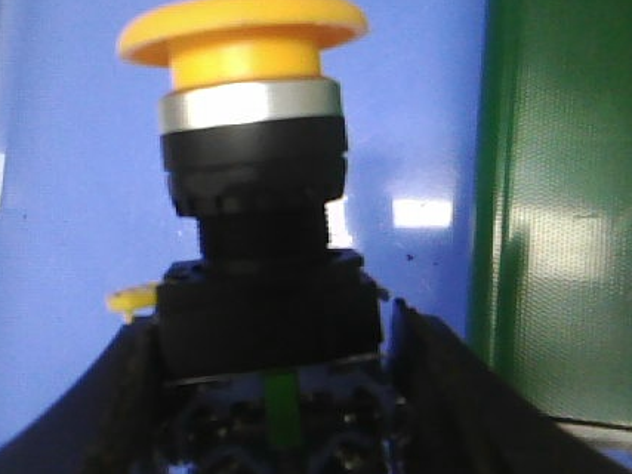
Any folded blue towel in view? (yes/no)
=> No.
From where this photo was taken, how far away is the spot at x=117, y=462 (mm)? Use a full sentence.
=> The z-distance from the camera to the spot at x=117, y=462 is 83 millimetres.
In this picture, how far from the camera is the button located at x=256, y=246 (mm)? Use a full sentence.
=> The estimated depth of the button located at x=256, y=246 from the camera is 110 millimetres.
